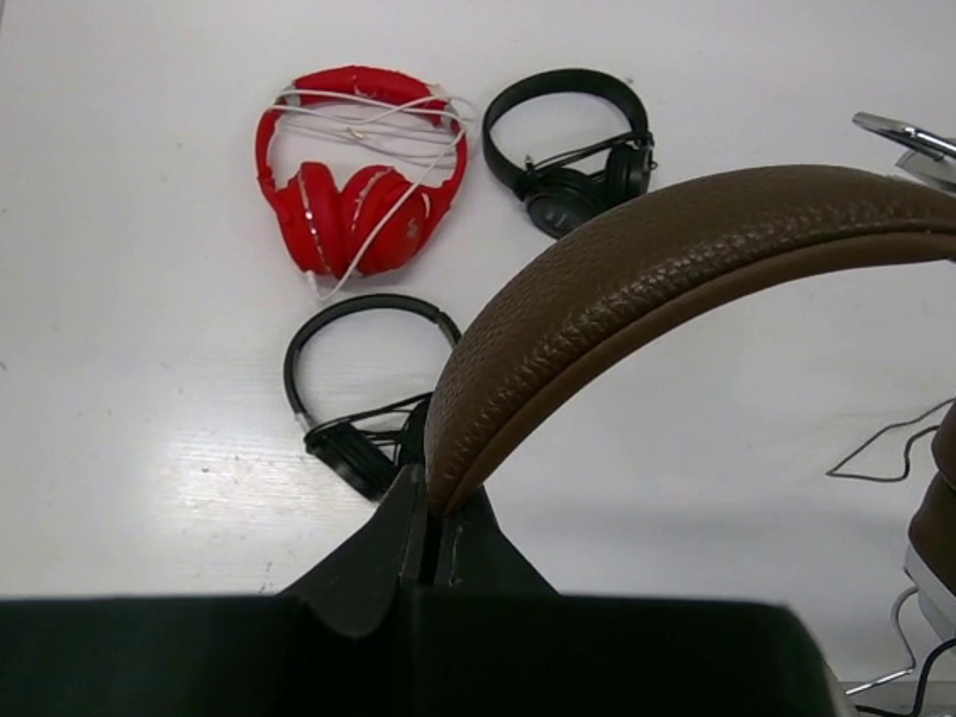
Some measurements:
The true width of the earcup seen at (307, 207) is 5 centimetres.
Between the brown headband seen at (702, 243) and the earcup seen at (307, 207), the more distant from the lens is the earcup.
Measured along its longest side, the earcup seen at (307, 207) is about 8 centimetres.
